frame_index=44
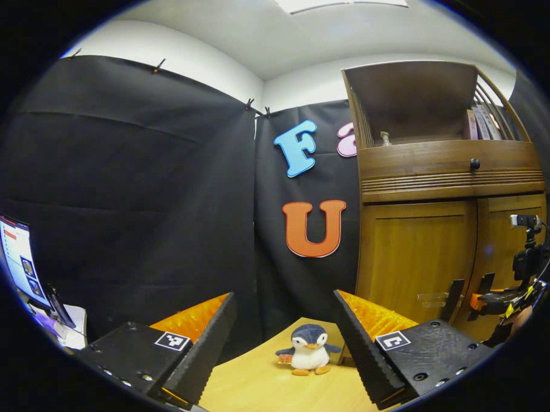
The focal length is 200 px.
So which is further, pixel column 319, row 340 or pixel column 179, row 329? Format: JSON {"value": "pixel column 319, row 340"}
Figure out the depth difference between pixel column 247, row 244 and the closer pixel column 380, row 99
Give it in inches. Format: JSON {"value_in": 10.7}
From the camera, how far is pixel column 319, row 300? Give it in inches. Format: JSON {"value_in": 32.5}
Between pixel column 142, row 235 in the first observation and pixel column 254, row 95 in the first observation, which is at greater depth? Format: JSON {"value": "pixel column 254, row 95 in the first observation"}
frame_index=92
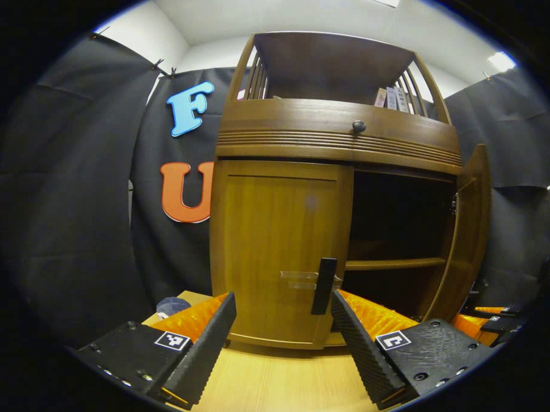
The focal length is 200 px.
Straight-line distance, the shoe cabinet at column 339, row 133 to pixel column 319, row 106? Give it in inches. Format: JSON {"value_in": 3.1}
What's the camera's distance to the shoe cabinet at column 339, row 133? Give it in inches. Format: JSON {"value_in": 12.8}
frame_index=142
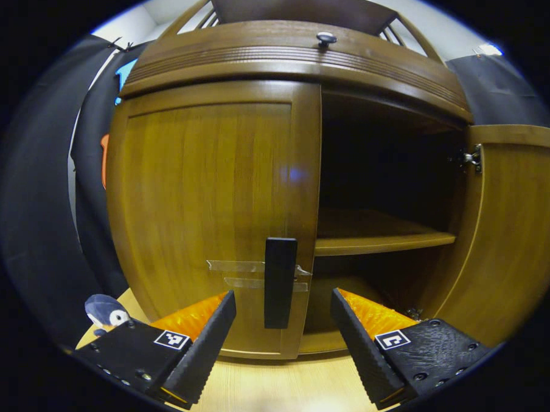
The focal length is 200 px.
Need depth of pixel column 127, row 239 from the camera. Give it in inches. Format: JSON {"value_in": 8.0}
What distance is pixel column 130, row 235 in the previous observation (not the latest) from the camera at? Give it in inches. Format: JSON {"value_in": 26.0}
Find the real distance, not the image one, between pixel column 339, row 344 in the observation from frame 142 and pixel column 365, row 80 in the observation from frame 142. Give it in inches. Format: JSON {"value_in": 20.4}
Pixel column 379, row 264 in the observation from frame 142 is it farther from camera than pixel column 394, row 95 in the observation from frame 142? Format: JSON {"value": true}
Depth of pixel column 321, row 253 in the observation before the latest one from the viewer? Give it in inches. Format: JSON {"value_in": 13.9}
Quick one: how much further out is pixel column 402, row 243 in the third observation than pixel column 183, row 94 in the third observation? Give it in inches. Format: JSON {"value_in": 1.9}
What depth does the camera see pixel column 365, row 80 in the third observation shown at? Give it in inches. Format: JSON {"value_in": 6.5}
